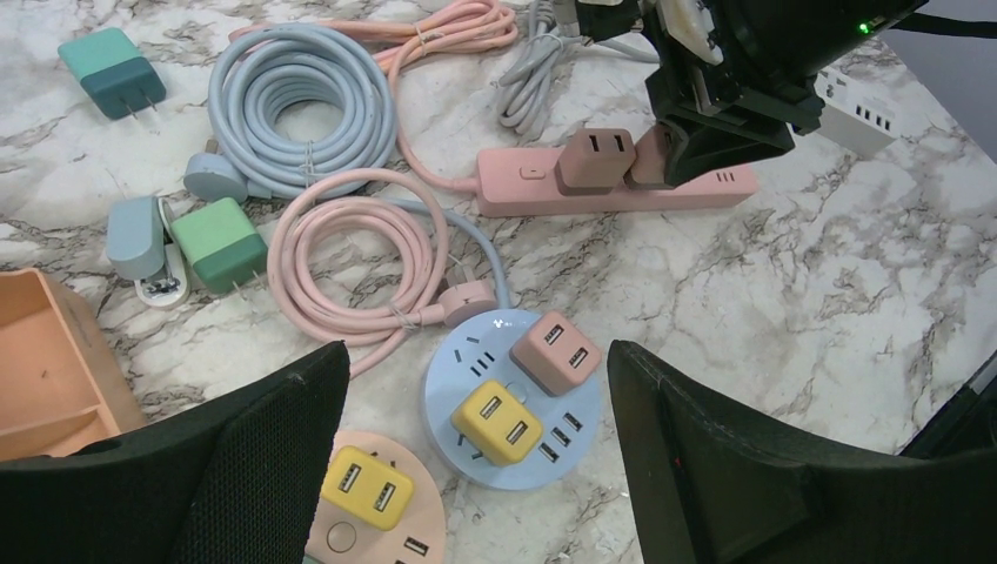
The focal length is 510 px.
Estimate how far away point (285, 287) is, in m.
0.309
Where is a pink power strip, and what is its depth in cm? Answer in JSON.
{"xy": [521, 193], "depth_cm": 35.6}
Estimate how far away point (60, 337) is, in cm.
28.4
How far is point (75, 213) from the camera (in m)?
0.311
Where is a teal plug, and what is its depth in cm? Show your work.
Position in the image: (115, 75)
Edges: (87, 92), (140, 53)
Size in the image = sqrt((140 - 87)^2 + (92 - 53)^2) = 66 px
Physical size: about 4.0 cm
Depth = focal length * physical size / size in the image = 510 * 4.0 / 66 = 30.9 cm
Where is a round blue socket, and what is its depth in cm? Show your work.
Position in the image: (472, 361)
Edges: (447, 337), (568, 470)
Size in the image = sqrt((568 - 447)^2 + (470 - 337)^2) = 180 px
Physical size: about 10.5 cm
Depth = focal length * physical size / size in the image = 510 * 10.5 / 180 = 29.8 cm
